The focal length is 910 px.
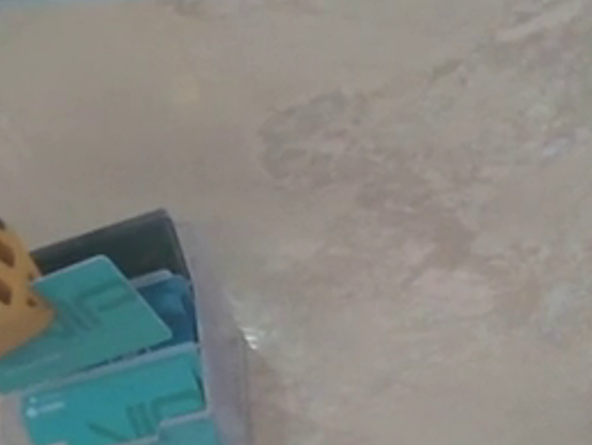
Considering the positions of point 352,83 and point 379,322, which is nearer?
point 379,322

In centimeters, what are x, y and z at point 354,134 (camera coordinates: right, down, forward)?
(3.2, -5.0, 53.9)

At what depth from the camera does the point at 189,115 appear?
0.607m

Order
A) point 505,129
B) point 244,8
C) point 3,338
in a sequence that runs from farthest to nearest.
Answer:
point 244,8, point 505,129, point 3,338

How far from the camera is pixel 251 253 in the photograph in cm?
49.7

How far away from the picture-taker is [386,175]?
19.95 inches

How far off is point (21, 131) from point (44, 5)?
0.585ft

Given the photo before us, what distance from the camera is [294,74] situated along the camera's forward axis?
600 mm

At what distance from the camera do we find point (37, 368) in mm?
363

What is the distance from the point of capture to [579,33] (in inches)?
21.17

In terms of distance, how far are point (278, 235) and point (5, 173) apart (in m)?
0.239

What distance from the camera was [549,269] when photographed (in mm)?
428

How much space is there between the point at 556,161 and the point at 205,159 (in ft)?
0.686

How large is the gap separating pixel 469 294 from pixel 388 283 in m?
0.041

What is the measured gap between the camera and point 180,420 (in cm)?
38.8

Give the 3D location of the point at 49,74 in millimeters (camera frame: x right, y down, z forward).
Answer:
(-193, -115, 709)

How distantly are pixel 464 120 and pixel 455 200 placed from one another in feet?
0.199

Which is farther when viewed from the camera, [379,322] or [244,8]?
[244,8]

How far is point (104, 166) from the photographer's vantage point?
599 mm

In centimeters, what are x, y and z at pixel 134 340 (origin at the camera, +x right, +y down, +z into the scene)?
(-6.6, 4.8, 36.3)

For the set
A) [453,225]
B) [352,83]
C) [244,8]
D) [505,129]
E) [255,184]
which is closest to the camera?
[453,225]

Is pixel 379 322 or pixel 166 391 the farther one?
pixel 379 322

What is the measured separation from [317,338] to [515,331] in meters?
0.092
